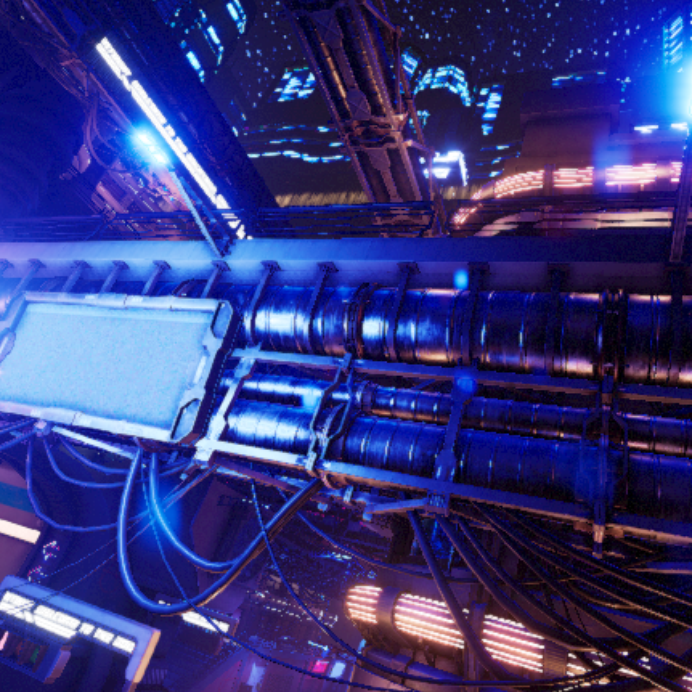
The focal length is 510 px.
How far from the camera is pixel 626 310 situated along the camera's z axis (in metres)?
8.45

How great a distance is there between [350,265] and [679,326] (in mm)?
6532

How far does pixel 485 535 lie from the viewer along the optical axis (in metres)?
11.6

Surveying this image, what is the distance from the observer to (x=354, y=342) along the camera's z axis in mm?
10936

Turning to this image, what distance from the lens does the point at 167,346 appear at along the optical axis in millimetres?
11641

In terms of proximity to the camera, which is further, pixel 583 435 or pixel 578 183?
pixel 578 183

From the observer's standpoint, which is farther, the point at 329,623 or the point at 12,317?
the point at 329,623

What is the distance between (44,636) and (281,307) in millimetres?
9942

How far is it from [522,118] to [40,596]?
24.0 metres

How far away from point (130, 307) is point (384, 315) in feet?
20.2

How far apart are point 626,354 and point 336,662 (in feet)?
208

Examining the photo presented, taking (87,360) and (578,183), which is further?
(578,183)

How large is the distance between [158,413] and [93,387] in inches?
83.0

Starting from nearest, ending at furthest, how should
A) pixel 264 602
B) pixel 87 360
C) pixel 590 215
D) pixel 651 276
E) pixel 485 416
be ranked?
pixel 651 276 → pixel 485 416 → pixel 87 360 → pixel 590 215 → pixel 264 602

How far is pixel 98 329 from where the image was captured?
12796mm

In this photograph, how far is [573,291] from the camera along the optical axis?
9816mm

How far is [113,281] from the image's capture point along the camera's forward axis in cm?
1450

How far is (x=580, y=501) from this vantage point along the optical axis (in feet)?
26.1

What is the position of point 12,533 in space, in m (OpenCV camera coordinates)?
(-20.49, 11.60, 34.54)

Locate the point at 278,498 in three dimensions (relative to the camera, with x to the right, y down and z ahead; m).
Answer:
(-5.78, 13.52, 47.02)

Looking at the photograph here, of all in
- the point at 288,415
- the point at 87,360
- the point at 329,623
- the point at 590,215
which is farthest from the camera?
the point at 329,623

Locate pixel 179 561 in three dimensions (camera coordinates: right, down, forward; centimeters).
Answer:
(-905, 1184, 2982)

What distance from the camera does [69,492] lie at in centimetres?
3094
